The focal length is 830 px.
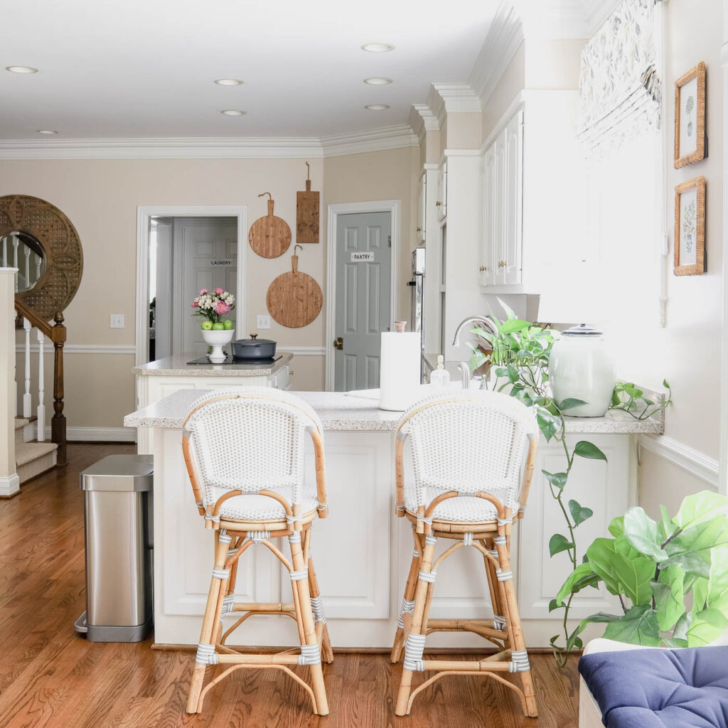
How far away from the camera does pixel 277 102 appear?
17.7 ft

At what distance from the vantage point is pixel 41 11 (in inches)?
147

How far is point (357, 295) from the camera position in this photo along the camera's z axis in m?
6.57

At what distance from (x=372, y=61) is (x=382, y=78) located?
359 millimetres

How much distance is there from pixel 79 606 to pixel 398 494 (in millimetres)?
1564

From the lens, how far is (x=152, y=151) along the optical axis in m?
6.75

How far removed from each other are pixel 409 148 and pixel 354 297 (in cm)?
122

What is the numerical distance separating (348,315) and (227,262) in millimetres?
1967

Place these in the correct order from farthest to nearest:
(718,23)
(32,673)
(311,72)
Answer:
(311,72), (32,673), (718,23)

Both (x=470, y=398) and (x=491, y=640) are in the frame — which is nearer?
(x=470, y=398)

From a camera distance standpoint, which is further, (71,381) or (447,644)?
(71,381)

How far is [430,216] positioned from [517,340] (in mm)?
2743

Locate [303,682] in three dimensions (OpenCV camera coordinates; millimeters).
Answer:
(-175, 918, 2395)

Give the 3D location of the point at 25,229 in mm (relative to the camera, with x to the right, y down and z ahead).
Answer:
(-2792, -1110, 6840)

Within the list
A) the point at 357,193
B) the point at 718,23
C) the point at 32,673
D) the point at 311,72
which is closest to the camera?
the point at 718,23

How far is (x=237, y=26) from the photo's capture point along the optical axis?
3.94 meters

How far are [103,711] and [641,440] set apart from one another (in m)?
1.90

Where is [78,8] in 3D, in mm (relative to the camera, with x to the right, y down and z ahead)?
(-1273, -1584, 3701)

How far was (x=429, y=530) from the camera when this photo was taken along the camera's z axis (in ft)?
7.72

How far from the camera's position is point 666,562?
1.80 meters

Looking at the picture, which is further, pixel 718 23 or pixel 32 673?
pixel 32 673

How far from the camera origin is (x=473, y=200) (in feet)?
16.0

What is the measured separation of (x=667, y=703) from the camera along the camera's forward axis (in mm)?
1438
